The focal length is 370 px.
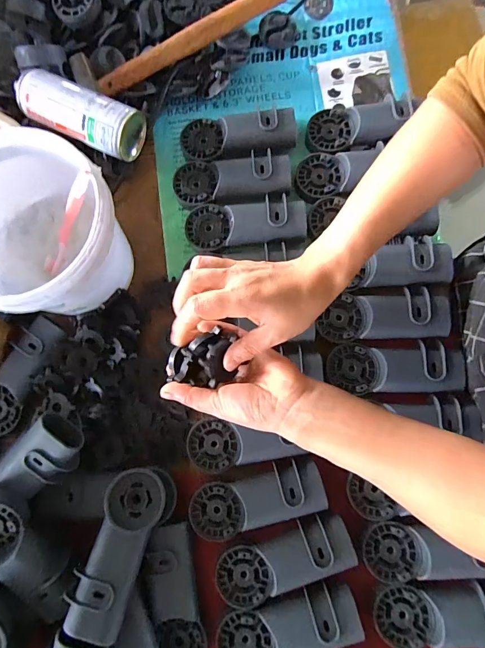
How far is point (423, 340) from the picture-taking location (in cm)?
47.3

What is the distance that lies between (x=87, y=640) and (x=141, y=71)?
0.692m

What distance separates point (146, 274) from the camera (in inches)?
19.76

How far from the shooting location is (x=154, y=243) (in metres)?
0.517

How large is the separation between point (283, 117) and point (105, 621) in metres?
0.636

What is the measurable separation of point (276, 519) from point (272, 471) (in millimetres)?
53

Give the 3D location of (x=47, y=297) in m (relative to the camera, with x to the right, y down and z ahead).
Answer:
(-0.188, -0.027, 0.341)

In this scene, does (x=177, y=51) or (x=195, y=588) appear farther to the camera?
(x=177, y=51)

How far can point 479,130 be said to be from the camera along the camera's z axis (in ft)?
0.943

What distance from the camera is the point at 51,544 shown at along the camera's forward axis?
41.3cm

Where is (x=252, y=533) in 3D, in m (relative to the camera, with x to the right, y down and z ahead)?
(0.010, 0.245, 0.444)

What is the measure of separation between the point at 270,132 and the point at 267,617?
60.3 centimetres

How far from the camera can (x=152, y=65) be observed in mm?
505

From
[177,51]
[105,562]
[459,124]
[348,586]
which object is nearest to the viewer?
[459,124]

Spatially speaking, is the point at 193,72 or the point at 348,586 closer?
the point at 348,586

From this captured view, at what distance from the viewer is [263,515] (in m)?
0.443

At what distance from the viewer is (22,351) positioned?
0.457 meters

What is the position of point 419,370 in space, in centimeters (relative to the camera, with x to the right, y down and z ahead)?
(21.3, 5.4, 46.2)

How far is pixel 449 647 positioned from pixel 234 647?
234 millimetres

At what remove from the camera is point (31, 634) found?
0.410 meters

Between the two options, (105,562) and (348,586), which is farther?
(348,586)

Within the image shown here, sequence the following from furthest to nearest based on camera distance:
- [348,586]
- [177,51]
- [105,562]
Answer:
[177,51] > [348,586] > [105,562]

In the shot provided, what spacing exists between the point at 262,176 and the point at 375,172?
0.665 feet
